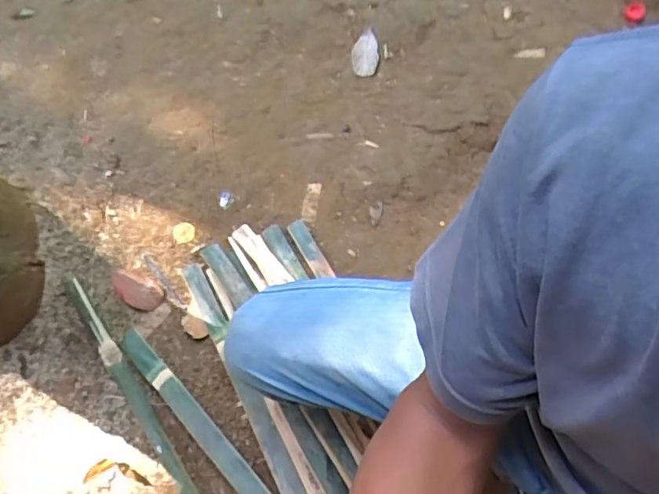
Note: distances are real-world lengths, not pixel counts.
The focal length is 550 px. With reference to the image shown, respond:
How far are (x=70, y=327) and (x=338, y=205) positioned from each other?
0.494m

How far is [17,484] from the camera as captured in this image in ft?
2.704

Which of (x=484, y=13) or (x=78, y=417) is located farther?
(x=484, y=13)

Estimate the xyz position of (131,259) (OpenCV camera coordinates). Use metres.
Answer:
(-0.343, 0.021, 0.949)

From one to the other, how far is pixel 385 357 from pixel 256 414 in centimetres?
34.0

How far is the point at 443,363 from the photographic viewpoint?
1.146ft

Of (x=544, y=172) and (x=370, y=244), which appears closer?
(x=544, y=172)

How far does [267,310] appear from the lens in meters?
0.662

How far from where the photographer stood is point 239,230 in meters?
0.929

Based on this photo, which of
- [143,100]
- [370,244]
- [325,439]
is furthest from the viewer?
[143,100]

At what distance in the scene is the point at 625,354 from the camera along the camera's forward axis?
24.3 centimetres

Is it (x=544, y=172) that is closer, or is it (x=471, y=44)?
(x=544, y=172)

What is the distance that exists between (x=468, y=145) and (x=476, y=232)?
761mm

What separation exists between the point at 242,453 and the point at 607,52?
2.522ft

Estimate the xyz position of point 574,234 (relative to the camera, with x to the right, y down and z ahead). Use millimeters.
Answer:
(109, -5, 243)

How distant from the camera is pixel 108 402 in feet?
2.836

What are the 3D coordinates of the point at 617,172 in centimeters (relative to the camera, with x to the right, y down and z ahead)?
(12.0, -3.1, 22.9)

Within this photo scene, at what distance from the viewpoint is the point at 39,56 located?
3.664 feet

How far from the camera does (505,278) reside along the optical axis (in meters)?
0.292

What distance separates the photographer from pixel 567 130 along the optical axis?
24.1 centimetres

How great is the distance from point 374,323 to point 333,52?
25.83 inches

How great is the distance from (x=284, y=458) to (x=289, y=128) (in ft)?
1.891

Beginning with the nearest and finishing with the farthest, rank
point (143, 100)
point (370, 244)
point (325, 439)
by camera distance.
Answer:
point (325, 439)
point (370, 244)
point (143, 100)
